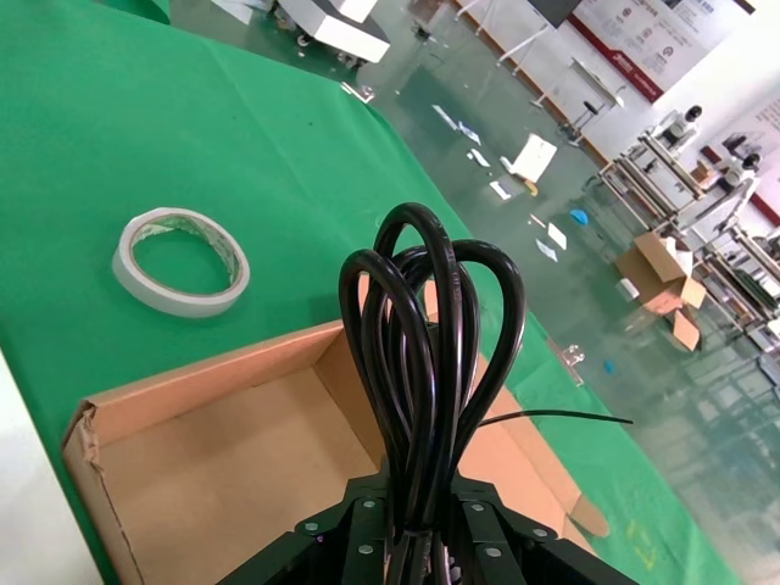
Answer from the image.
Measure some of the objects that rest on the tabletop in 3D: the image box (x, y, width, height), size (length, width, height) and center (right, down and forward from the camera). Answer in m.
- white tape roll: [112, 207, 138, 111], [0.090, 0.085, 0.018], [-0.146, -0.021, 0.342] m

